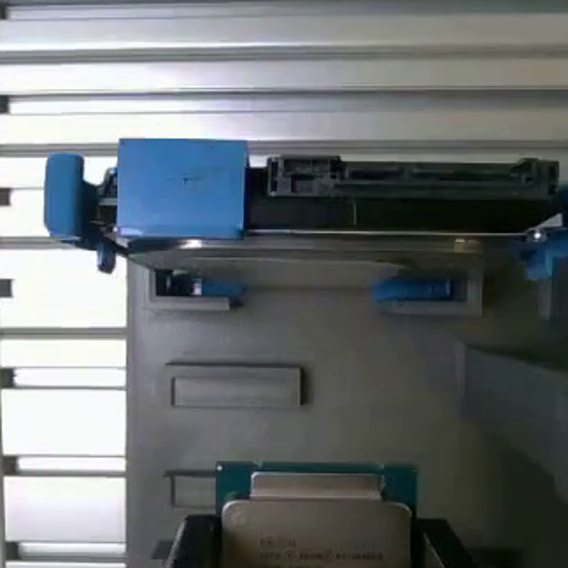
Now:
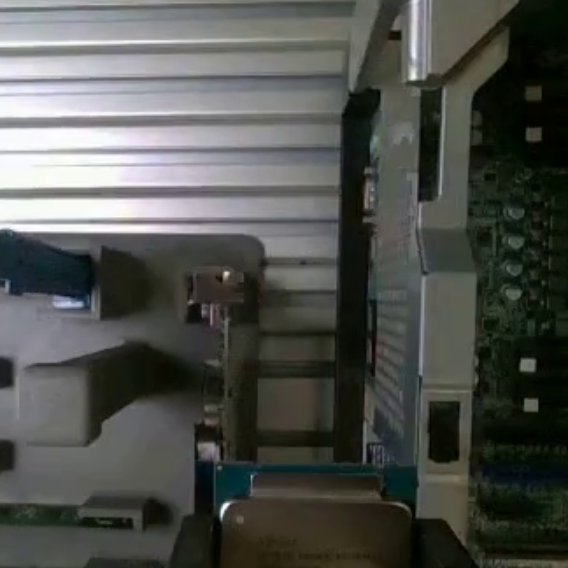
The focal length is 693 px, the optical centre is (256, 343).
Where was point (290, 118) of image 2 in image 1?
out of view
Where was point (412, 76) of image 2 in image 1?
out of view
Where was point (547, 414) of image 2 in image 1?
out of view
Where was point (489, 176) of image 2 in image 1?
out of view
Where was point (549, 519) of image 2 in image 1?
out of view
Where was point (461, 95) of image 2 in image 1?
out of view
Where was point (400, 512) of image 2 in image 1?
on the gripper
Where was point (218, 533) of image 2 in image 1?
on the gripper
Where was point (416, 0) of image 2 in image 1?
out of view
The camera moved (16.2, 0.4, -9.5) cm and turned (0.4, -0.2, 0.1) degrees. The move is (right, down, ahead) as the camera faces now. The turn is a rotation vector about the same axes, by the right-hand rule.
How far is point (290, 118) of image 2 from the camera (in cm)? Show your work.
Same point in image 1: out of view, so can't triangulate
Depth by eye ≈ 37.9 cm
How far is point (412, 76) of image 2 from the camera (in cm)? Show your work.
Same point in image 1: out of view, so can't triangulate
Depth by eye ≈ 22.0 cm
